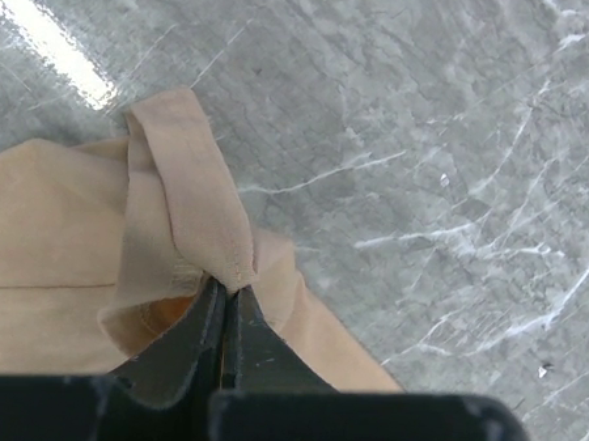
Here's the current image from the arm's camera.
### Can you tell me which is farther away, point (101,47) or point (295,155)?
point (295,155)

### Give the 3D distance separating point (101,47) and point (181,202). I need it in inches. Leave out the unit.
3.3

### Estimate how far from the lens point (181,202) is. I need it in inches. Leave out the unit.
6.8

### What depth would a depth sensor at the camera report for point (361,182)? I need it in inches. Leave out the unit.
10.8

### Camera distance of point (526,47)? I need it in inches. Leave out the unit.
12.1

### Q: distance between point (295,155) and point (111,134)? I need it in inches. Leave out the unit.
3.5

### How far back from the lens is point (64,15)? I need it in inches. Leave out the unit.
7.7

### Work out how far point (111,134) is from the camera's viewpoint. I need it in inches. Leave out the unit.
8.4

